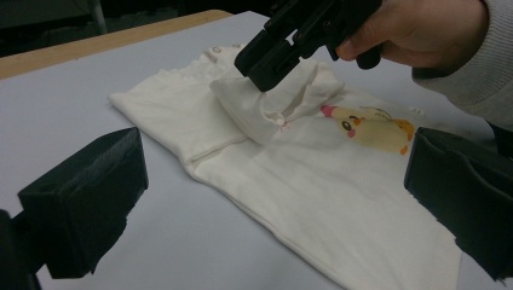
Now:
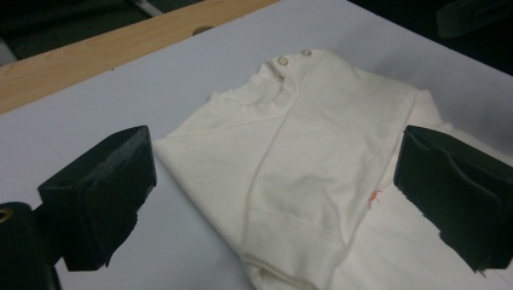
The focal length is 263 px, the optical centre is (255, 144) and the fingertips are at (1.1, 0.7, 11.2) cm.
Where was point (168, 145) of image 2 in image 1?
[124, 99]
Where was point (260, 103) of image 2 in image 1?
[198, 74]
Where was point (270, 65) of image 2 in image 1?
[207, 54]
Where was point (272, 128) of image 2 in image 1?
[207, 88]
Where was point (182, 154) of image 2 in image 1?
[134, 103]
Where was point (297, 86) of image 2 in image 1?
[227, 65]
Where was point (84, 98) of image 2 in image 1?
[51, 76]
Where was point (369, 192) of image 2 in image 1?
[281, 121]
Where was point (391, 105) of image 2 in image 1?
[300, 71]
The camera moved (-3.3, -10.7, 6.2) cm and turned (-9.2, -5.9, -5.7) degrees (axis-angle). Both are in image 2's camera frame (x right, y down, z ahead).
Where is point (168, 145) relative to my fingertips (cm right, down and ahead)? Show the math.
Same point in image 1: (124, 99)
Lens distortion: small
With the camera's turn undone = (124, 99) rotated by (9.2, 5.9, 5.7) degrees = (158, 45)
Parallax in y = 45 - 145 = -100 px
Pixels from centre = 45 - 144 = -99 px
Depth = (focal length * move down - pixels from centre * move ahead) / parallax = (263 * (-10.7) - (-99) * 6.2) / (-100) = (-2814.1 - (-613.8)) / (-100) = -2200.3 / (-100) = 22.0 cm
Right of the camera = (x - centre x) * depth / focal length = (168 - 255) * 22.0 / 263 = -7.3 cm
Down from the camera = (y - centre y) * depth / focal length = (145 - 144) * 22.0 / 263 = 0.1 cm
From the fingertips = (right, down, depth) - fingertips = (-7.3, 0.1, 22.0) - (1.1, 0.7, 11.2) = (-8.4, -0.6, 10.8) cm
Would closing now pinch that exact spot? no
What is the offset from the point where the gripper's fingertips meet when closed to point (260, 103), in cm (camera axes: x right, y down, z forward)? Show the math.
Same point in image 1: (198, 74)
Lens distortion: small
With the camera's turn undone = (198, 74) rotated by (9.2, 5.9, 5.7) degrees = (233, 24)
Parallax in y = 24 - 103 = -79 px
Pixels from centre = 24 - 144 = -120 px
Depth = (focal length * move down - pixels from centre * move ahead) / parallax = (263 * (-10.7) - (-120) * 6.2) / (-79) = (-2814.1 - (-744)) / (-79) = -2070.1 / (-79) = 26.2 cm
Right of the camera = (x - centre x) * depth / focal length = (260 - 255) * 26.2 / 263 = 0.5 cm
Down from the camera = (y - centre y) * depth / focal length = (103 - 144) * 26.2 / 263 = -4.1 cm
From the fingertips = (right, down, depth) - fingertips = (0.5, -4.1, 26.2) - (1.1, 0.7, 11.2) = (-0.6, -4.8, 15.0) cm
Would closing now pinch that exact spot? no
